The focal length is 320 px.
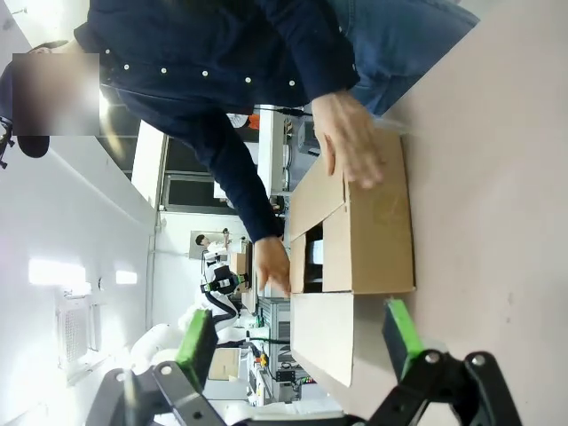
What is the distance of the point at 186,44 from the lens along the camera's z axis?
1.539 ft

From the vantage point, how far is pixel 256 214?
742mm

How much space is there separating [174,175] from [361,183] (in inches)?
208.91

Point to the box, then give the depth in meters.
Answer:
(368, 231), 0.441 meters

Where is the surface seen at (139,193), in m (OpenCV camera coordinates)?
(-2.078, -0.391, 4.277)

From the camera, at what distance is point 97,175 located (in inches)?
115.28

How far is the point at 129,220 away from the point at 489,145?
430.4cm

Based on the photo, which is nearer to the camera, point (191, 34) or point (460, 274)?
point (460, 274)

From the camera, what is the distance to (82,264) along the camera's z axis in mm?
2690

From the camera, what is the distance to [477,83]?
30.7 centimetres

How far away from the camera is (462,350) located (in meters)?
0.316

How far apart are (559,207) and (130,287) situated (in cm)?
454.9

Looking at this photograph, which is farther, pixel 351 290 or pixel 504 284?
pixel 351 290

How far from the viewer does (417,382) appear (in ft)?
0.277

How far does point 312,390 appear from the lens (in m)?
2.287

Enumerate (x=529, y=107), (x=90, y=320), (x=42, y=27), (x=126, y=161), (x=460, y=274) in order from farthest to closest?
(x=126, y=161), (x=90, y=320), (x=42, y=27), (x=460, y=274), (x=529, y=107)

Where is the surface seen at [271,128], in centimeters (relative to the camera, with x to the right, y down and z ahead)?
(-8.6, -57.5, 195.2)

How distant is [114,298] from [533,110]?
4.079 m
